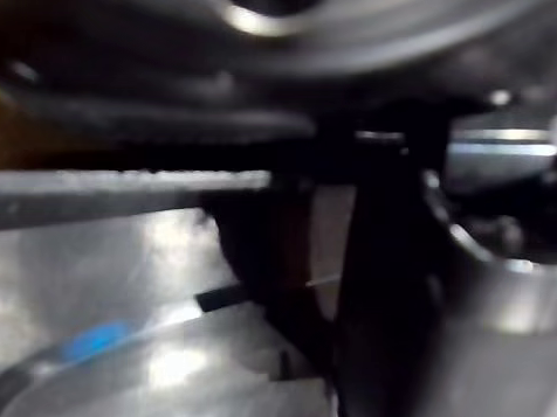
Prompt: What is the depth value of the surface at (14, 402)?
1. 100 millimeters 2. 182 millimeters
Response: 1.

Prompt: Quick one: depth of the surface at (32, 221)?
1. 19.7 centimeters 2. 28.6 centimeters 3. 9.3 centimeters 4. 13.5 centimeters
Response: 3.

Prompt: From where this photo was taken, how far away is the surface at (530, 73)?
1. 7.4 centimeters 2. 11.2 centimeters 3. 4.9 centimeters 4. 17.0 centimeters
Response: 3.

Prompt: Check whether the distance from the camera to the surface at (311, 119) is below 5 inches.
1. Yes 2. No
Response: 1.

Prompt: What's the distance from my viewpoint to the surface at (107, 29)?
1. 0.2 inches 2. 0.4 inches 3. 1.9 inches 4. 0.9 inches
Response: 3.

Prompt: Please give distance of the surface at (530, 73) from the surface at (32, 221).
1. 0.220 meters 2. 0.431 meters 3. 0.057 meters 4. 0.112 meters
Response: 4.

